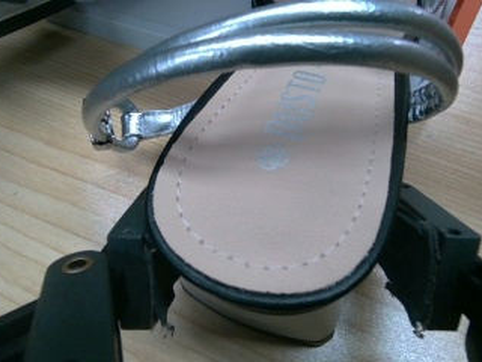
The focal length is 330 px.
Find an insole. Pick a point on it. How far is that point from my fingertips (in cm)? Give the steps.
Where the fingertips would meet: at (273, 199), depth ≈ 11.2 cm
Insole: at (268, 193), depth ≈ 6.1 cm
Ahead = object depth − fingertip depth = 6.1 − 11.2 = -5.1 cm
Right of the fingertips ≈ -0.5 cm
Down from the fingertips ≈ -0.4 cm
Straight-line distance = √(ahead² + right² + down²) = √((-5.1)² + (-0.5)² + (-0.4)²) = 5.1 cm
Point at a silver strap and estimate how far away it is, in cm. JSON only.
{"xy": [201, 50], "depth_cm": 4.9}
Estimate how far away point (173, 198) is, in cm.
6.2
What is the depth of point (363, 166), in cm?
6.3
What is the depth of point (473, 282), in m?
0.062
